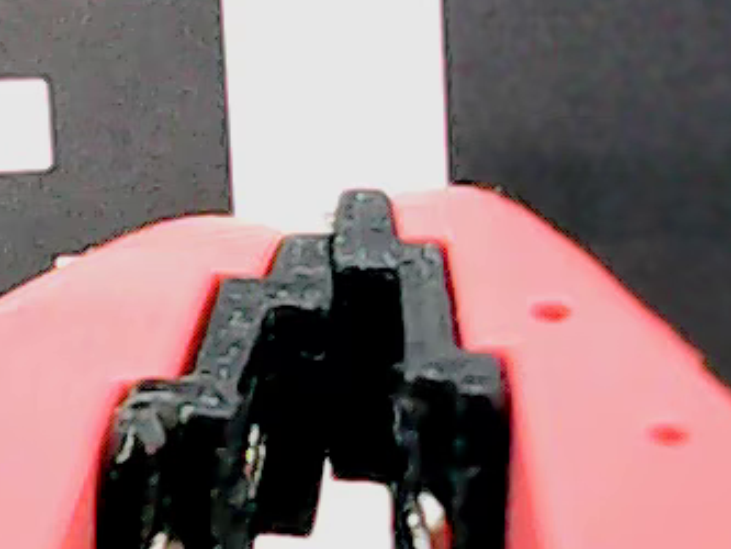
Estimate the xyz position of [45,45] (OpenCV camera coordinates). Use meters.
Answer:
(-0.016, -0.011, 0.071)

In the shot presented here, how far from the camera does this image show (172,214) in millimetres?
71

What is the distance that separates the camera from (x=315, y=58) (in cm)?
7.1

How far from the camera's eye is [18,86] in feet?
0.23

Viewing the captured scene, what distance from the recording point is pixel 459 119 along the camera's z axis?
71 millimetres

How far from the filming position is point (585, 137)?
70mm

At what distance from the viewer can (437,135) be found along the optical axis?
71 millimetres

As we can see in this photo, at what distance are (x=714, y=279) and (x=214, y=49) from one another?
1.07 inches

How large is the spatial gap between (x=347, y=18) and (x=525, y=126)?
0.01 metres

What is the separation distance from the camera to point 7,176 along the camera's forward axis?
7.1 centimetres

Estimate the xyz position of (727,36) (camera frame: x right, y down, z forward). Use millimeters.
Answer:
(18, -12, 69)

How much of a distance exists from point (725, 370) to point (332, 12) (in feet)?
0.09

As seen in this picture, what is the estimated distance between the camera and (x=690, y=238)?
71 mm

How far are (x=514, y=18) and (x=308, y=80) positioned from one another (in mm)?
11

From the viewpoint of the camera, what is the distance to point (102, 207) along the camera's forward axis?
0.235ft

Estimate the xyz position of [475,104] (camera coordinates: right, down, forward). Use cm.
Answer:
(0.5, -0.8, 7.0)
